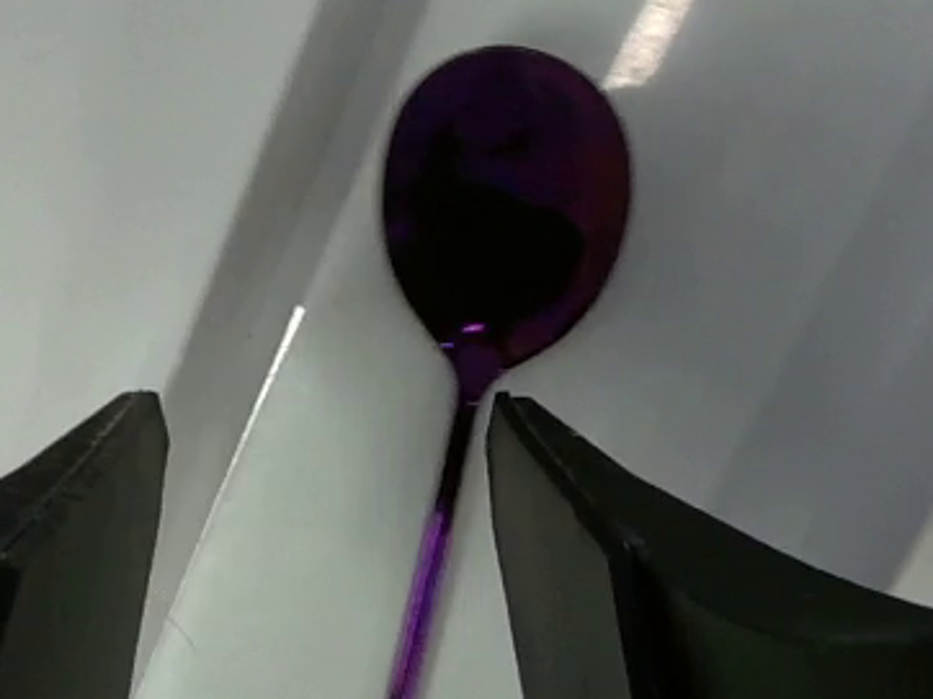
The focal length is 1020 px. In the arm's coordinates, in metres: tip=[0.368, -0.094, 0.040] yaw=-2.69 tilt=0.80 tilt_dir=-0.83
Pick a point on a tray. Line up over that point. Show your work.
Tray: pixel (359, 127)
Where the gripper would land: (375, 377)
Offset right in the image ≈ -0.003 m
Offset up in the image ≈ 0.044 m
Image right, in the arm's axes = (cos(yaw), sin(yaw)) = (cos(-2.69), sin(-2.69)) = (-0.900, -0.436)
Image up, in the arm's axes = (-sin(yaw), cos(yaw)) = (0.436, -0.900)
Move = offset right * image right + offset up * image up = -0.003 * (-0.900, -0.436) + 0.044 * (0.436, -0.900) = (0.022, -0.038) m
New position = tip + move = (0.368, -0.094) + (0.022, -0.038) = (0.390, -0.132) m
Distance to move = sqrt(0.022^2 + (-0.038)^2) = 0.044 m
Lined up to begin with (within 0.02 m)? 0.044 >= 0.02, so no
